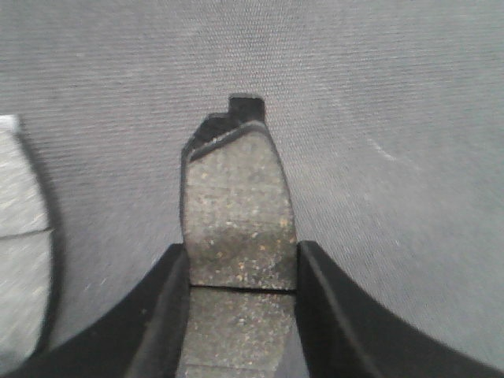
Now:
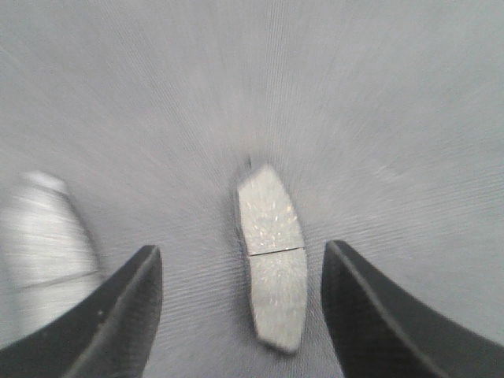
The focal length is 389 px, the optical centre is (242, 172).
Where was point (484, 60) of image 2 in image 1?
out of view
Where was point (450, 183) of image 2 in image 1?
[452, 169]
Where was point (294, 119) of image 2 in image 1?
[293, 78]
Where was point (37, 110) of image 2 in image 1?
out of view
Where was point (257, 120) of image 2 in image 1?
[252, 73]
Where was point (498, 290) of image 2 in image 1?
[486, 286]
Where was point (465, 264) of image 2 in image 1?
[456, 257]
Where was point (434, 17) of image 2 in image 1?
out of view
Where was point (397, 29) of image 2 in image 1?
out of view
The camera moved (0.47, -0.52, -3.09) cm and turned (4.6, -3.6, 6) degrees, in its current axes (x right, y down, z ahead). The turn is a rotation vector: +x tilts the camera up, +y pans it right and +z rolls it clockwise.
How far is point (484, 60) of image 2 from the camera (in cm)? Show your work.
In image 1: out of view, so can't triangulate
Depth by eye: about 28.6 cm
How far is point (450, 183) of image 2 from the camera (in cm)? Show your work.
In image 1: (452, 169)
Lens distortion: small
With the camera's turn undone = (452, 169) rotated by (-4.6, 3.6, -6) degrees = (485, 177)
Shift in x = 485 - 450 = 35 px
Pixels from centre = 485 - 242 = 243 px
Depth = (focal length * move right - pixels from centre * move ahead) / shift = (389 * 0.47 - 243 * (-3.09)) / 35 = (182.83 - (-750.87)) / 35 = 933.7 / 35 = 26.7 cm
